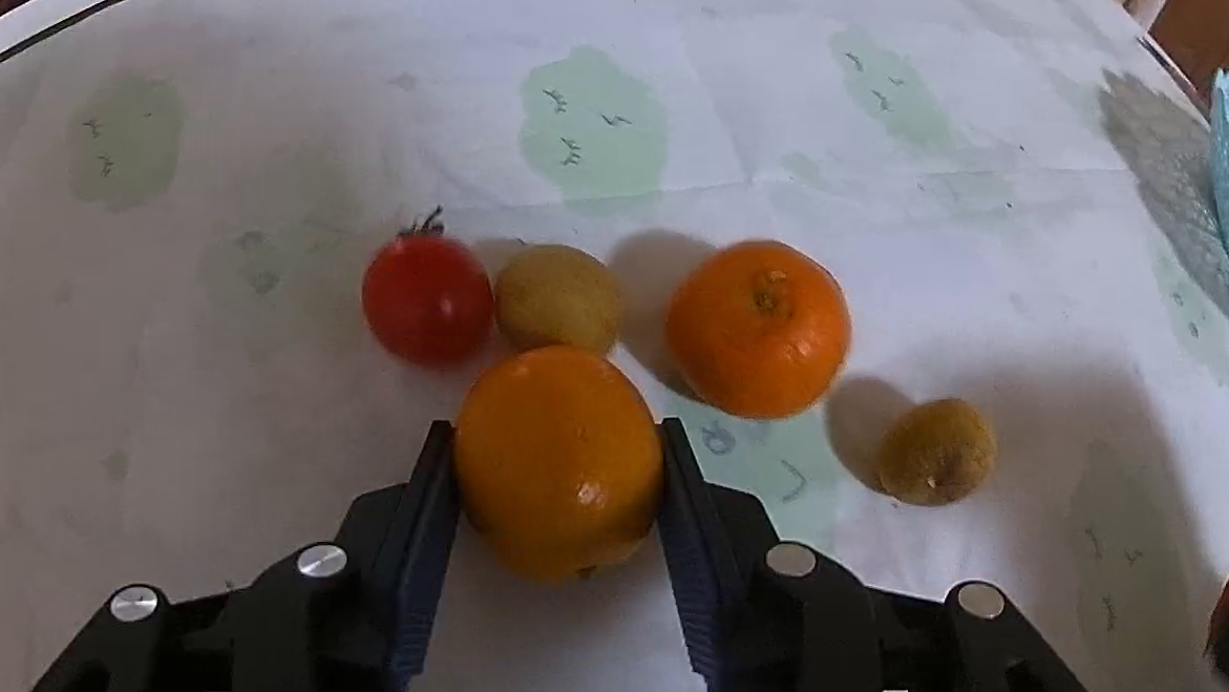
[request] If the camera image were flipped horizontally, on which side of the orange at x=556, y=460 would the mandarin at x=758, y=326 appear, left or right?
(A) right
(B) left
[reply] B
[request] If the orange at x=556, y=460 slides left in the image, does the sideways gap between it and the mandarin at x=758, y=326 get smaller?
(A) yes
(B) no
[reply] B
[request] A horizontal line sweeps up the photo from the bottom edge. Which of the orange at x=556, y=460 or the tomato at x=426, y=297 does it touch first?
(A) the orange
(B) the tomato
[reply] A
